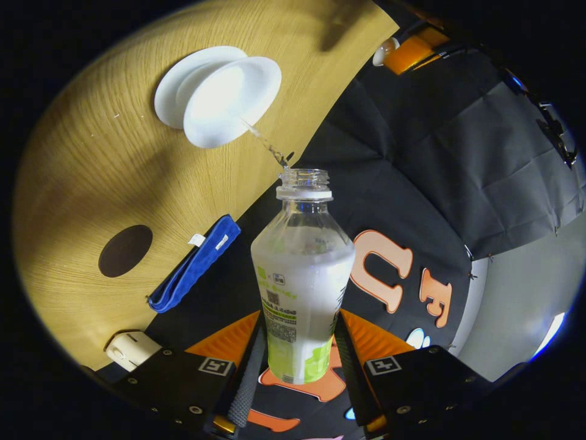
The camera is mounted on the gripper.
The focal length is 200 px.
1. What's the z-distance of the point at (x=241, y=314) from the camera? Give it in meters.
0.406
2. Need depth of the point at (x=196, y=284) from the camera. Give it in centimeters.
42.1
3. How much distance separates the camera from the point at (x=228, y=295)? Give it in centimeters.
42.4
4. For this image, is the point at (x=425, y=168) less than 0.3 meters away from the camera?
No
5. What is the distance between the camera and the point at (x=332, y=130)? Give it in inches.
26.3
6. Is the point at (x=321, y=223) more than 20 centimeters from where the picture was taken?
No
